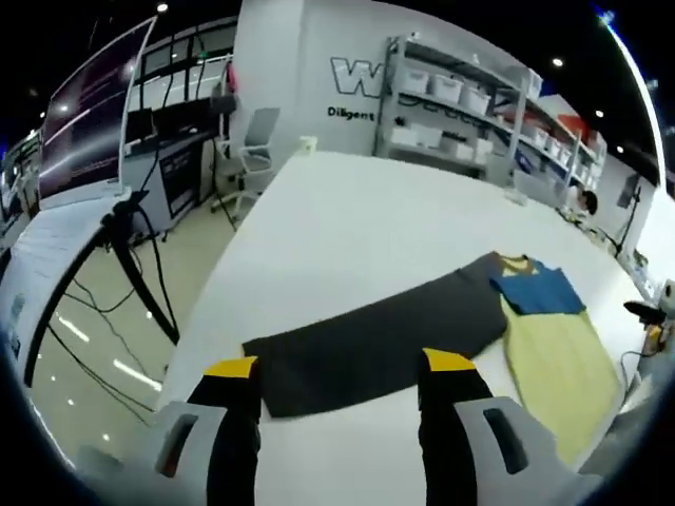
Along the viewing direction, how far away is the white table at pixel (348, 221)? (in metres) 0.42 meters
What's the range from the camera to the point at (263, 111)? (in metres) 1.66 meters
distance from camera to the point at (379, 123)? (in metres) 2.25 meters
Which is at a greater distance from the camera, the point at (321, 149) or the point at (412, 395)? the point at (321, 149)
Distance from camera to the point at (445, 138): does it exceed 4 meters? no
